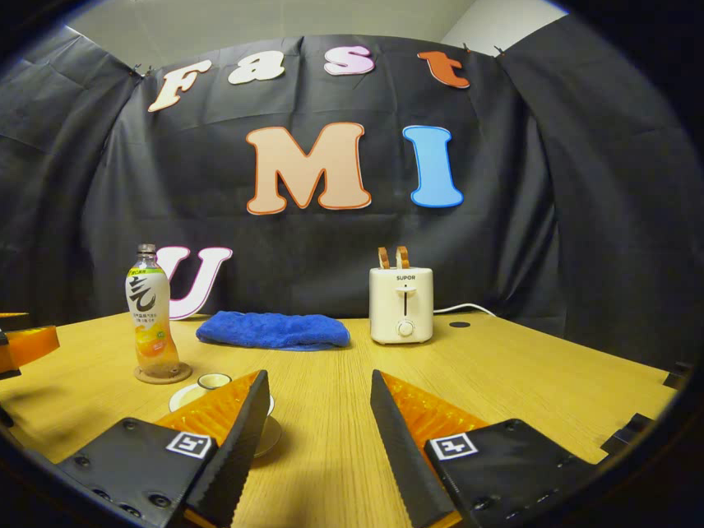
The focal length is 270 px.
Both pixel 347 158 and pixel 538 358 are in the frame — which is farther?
pixel 347 158

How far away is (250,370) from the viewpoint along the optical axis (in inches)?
15.32

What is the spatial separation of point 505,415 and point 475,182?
2.509ft

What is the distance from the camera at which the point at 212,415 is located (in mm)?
86

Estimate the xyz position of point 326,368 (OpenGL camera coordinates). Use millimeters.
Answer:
(-40, -203, -417)

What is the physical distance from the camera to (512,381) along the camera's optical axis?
29.4 cm

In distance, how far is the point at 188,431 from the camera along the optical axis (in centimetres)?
6.9

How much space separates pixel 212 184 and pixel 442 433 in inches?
39.73

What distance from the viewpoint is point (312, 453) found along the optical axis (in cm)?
18.3

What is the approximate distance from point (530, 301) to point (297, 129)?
3.400 feet

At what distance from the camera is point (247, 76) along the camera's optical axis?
0.805 metres

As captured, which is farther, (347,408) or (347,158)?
(347,158)

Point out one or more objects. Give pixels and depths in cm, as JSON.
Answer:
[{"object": "blue towel", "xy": [272, 331], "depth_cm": 56.6}, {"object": "bottle", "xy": [149, 312], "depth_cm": 28.0}, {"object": "wooden table", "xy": [507, 377], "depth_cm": 30.8}, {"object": "white toaster", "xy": [401, 305], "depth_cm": 52.4}]

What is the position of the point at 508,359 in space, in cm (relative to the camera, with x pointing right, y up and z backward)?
(27.9, -18.9, -37.7)

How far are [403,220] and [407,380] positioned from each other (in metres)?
0.589

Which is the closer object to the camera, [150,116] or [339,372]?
[339,372]

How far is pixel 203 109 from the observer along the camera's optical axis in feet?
2.667

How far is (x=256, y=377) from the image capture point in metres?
0.131
